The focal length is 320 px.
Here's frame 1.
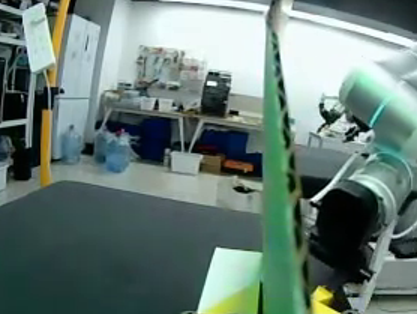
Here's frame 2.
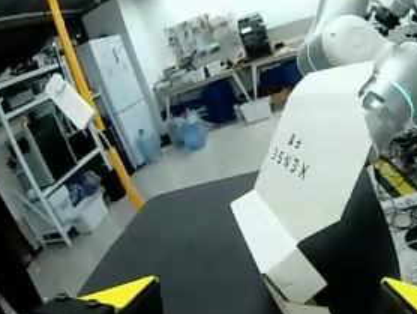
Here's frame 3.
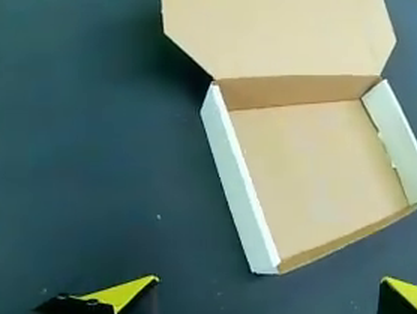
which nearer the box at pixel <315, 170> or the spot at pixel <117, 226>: spot at pixel <117, 226>
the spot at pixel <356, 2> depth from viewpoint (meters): 0.29
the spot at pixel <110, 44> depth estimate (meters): 0.28
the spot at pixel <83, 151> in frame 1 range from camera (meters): 4.65
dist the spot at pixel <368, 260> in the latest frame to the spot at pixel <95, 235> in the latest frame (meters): 0.23
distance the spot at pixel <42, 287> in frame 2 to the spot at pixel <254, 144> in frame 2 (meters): 2.64
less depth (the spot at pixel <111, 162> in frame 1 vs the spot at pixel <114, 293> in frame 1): spot at pixel <114, 293> in frame 1
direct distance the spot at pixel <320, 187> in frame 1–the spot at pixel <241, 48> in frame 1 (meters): 3.96
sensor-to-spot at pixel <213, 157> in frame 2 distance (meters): 3.66
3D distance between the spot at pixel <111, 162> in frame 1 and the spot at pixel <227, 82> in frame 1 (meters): 1.96
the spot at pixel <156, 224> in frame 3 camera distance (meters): 0.22
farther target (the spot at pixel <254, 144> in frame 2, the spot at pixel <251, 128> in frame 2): spot at pixel <251, 128> in frame 2
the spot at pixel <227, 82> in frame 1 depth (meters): 4.47
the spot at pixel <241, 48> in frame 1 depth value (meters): 4.79
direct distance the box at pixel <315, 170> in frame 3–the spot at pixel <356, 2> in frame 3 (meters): 0.19
